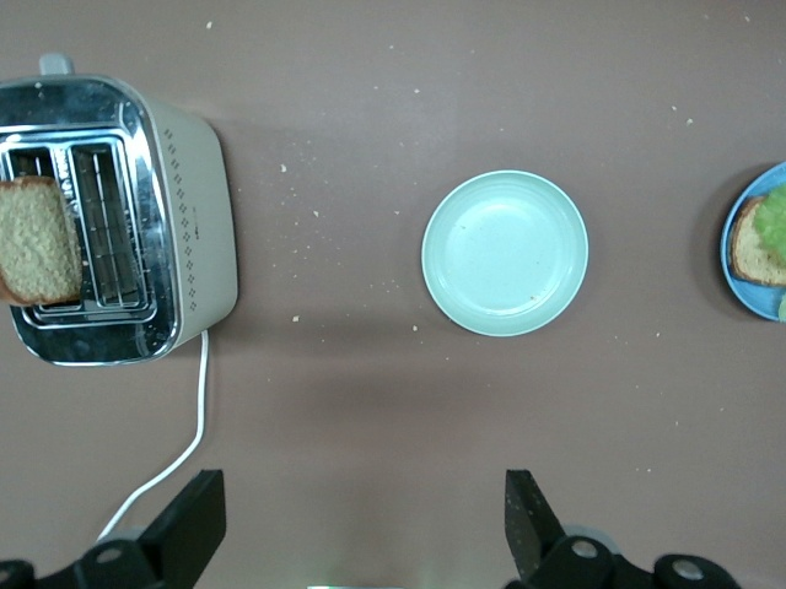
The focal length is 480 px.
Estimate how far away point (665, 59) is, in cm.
54.5
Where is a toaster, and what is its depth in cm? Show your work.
Pixel: (184, 234)
Edges: (107, 78), (131, 362)
Size in the image = √((131 - 107)² + (362 - 78)²) = 285 px
Actual size ≈ 24.1 cm
Distance = focal length · actual size / size in the image = 480 · 24.1 / 285 = 40.6 cm
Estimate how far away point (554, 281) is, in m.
0.58
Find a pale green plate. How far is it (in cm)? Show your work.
Pixel: (506, 252)
Edges: (421, 254), (587, 254)
Size in the image = 587 - 421 = 166 px
Actual size ≈ 19.7 cm
Distance = focal length · actual size / size in the image = 480 · 19.7 / 166 = 57.0 cm
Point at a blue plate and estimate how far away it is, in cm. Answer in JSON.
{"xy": [757, 298], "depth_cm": 58.6}
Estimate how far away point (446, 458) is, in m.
0.64
